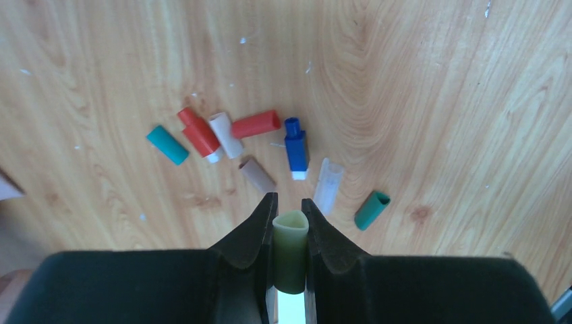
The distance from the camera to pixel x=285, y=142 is 18.0 cm.
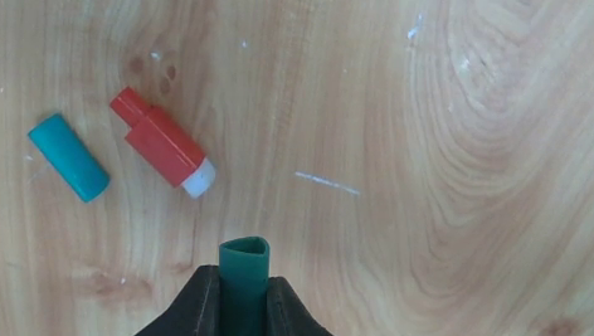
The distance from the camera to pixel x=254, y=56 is 16.9 cm.
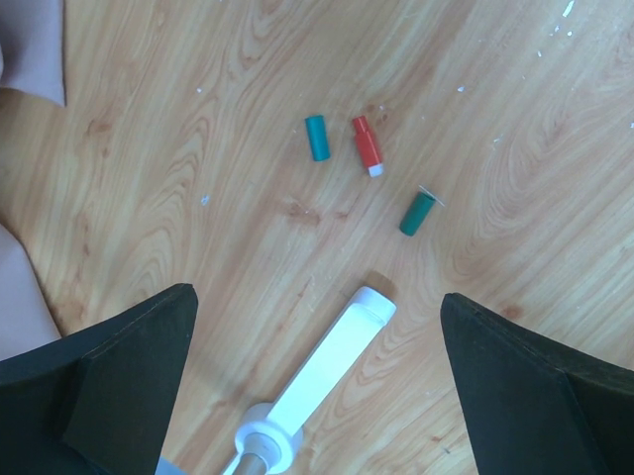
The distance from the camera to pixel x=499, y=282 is 30.3 cm.
